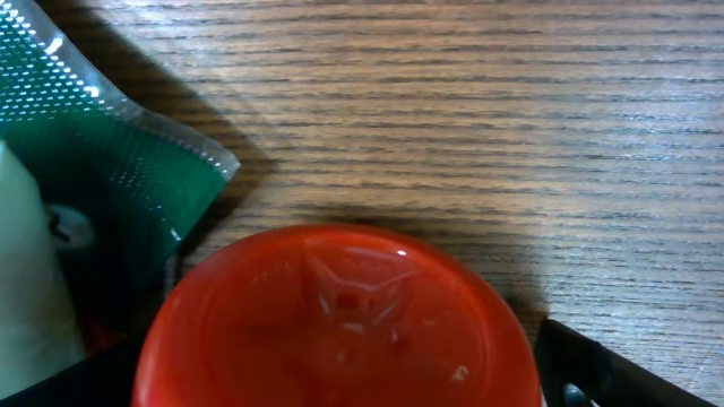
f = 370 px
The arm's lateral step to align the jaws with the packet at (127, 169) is 0.048 meters left.
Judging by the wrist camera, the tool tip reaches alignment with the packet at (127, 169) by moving up.
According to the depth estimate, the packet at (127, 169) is 0.076 meters from the camera.
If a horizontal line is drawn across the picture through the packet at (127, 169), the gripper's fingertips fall below it.
